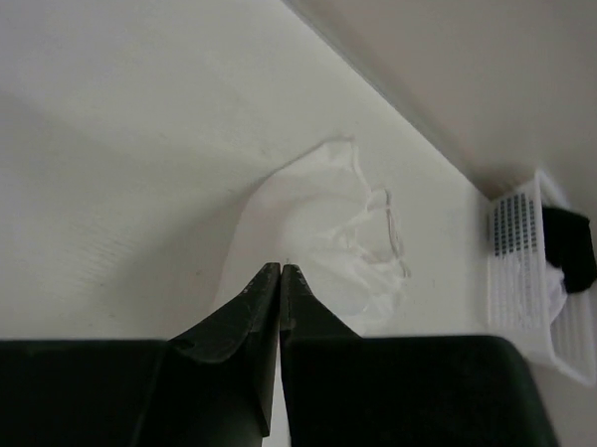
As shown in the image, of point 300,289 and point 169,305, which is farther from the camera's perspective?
point 169,305

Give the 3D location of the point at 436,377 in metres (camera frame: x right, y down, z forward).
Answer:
(0.011, 0.013, 0.031)

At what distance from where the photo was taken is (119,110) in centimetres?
31.6

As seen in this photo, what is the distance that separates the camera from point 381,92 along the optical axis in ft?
1.949

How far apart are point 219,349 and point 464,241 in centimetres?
68.3

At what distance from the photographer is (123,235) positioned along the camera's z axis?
11.73 inches

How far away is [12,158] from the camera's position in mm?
259

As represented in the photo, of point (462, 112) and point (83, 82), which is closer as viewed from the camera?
point (83, 82)

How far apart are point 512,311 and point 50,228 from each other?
66.7 cm

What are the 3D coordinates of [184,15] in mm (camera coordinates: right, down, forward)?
(-111, -203, 377)

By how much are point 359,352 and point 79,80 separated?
1.119 ft

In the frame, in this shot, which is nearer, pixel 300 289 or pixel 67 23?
pixel 300 289

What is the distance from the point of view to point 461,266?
25.83 inches

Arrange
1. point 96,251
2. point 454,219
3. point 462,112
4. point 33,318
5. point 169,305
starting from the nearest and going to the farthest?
point 33,318
point 96,251
point 169,305
point 462,112
point 454,219

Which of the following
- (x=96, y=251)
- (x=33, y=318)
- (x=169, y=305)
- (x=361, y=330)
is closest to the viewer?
(x=33, y=318)

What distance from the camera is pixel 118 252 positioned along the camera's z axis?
0.293 metres

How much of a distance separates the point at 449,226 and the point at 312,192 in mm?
318

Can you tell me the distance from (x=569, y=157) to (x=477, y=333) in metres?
0.344

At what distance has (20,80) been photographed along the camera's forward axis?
0.890 feet

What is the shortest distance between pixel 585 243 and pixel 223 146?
756 mm

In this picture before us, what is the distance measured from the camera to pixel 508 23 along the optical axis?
0.478 m

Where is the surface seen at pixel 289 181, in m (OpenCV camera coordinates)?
(-0.010, -0.046, 0.427)

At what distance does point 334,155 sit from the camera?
0.489m
